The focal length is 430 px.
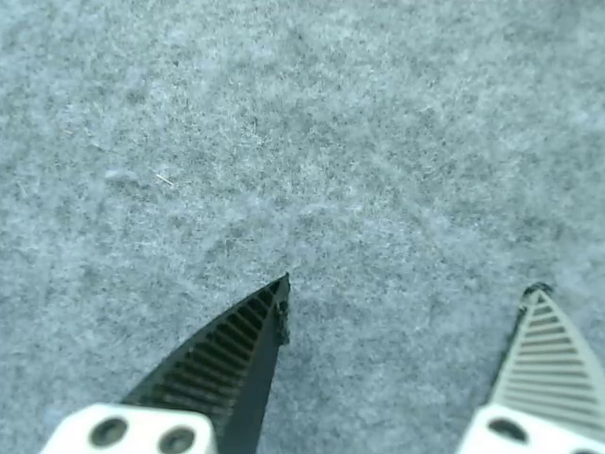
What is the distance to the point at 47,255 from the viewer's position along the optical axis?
0.144 metres

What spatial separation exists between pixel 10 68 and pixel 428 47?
142 mm

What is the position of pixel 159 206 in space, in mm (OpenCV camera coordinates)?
(-47, -7, 141)

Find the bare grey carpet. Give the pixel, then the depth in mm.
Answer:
(302, 113), 138 mm

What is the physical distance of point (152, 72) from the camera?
0.471 ft

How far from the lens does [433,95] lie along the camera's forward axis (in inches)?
5.27

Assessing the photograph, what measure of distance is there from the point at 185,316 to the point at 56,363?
4.6 cm

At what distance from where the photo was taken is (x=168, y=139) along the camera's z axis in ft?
0.465

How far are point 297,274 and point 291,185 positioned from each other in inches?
1.11

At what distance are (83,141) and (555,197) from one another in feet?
0.497

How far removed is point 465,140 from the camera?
13.2cm

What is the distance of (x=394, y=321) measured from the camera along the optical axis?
5.19 inches

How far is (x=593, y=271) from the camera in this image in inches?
4.97

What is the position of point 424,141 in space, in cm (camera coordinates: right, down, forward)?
(3.8, -2.7, 13.3)

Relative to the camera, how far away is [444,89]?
5.26 inches
